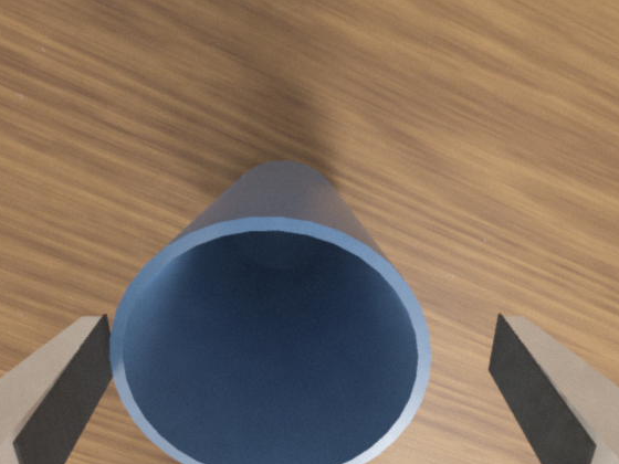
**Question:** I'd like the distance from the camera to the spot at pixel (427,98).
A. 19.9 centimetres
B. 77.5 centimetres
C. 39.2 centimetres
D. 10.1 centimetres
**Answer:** A. 19.9 centimetres

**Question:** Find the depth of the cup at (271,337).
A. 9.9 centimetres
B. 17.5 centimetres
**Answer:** B. 17.5 centimetres

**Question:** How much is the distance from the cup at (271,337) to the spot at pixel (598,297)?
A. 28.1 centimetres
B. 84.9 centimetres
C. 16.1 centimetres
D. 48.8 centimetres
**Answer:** C. 16.1 centimetres

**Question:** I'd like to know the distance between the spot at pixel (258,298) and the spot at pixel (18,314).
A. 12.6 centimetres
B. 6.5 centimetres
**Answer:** A. 12.6 centimetres

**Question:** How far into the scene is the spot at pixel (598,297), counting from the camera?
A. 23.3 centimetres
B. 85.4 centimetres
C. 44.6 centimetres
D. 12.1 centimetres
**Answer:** A. 23.3 centimetres

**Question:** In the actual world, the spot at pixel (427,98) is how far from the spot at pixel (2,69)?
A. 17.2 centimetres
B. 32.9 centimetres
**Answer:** A. 17.2 centimetres

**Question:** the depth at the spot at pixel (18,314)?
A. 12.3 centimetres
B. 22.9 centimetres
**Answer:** B. 22.9 centimetres

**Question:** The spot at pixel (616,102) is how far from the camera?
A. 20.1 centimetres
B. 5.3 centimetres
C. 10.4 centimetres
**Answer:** A. 20.1 centimetres

